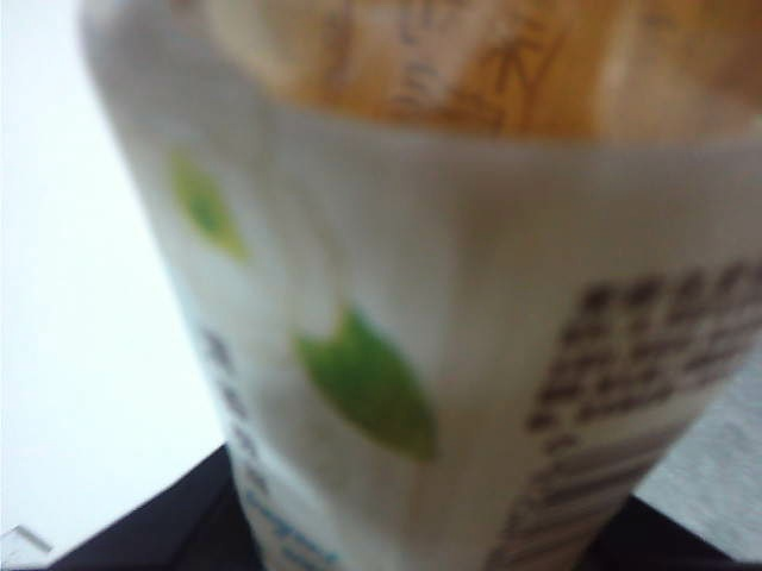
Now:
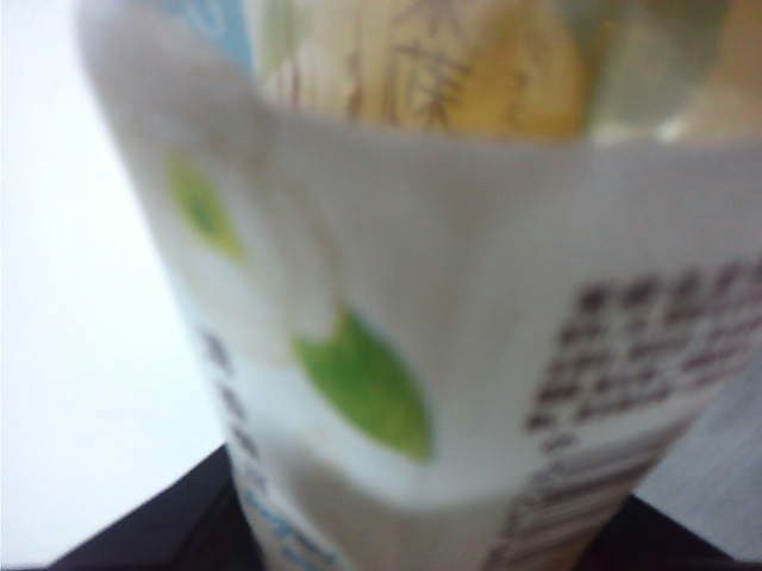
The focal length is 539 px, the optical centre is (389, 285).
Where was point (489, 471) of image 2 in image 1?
moved
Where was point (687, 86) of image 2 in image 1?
out of view
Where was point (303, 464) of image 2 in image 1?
moved
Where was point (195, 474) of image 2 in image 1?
on the gripper
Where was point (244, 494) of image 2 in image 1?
on the gripper
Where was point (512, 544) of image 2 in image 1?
on the gripper
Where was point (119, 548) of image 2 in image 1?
on the gripper
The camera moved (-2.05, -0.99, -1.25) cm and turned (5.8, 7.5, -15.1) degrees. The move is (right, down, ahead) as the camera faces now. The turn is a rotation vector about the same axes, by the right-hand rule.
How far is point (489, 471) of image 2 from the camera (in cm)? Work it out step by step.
Match in image 1: it moved, so can't triangulate
Depth ≈ 10.3 cm
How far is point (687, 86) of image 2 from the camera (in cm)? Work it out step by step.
Match in image 1: out of view, so can't triangulate
Depth ≈ 16.3 cm
